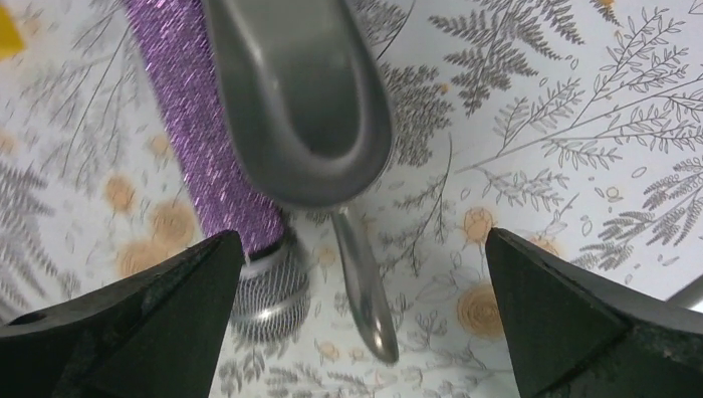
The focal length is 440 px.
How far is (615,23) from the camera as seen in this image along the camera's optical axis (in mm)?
205

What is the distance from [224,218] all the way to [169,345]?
13.1cm

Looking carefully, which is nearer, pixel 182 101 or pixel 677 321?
pixel 677 321

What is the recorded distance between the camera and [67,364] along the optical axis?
66mm

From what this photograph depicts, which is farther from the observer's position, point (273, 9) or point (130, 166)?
point (130, 166)

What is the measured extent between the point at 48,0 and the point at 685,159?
0.360 m

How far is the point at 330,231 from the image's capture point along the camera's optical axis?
0.862 feet

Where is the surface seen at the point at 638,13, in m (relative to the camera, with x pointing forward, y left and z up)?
(0.203, -0.140, 0.090)

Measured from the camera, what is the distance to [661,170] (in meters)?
0.223

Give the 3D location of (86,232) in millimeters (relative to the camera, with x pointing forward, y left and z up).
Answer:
(290, 174, -22)

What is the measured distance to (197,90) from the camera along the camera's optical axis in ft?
0.696

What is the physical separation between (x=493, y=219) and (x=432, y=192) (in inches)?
1.51

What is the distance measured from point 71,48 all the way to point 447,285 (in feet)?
0.856

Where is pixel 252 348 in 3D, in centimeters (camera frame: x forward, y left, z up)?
(29.8, 6.7, -10.1)

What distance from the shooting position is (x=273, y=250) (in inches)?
9.32

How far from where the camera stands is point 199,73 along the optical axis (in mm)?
211

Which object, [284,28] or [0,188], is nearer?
[284,28]

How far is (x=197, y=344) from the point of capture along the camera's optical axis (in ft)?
0.373

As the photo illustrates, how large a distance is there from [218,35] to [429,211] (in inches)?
5.68

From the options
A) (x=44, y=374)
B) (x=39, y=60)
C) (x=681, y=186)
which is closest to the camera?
(x=44, y=374)

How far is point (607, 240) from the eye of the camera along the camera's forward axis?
239mm

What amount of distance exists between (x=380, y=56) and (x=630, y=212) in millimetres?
161

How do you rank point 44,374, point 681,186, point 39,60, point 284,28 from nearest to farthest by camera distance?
point 44,374 < point 284,28 < point 681,186 < point 39,60
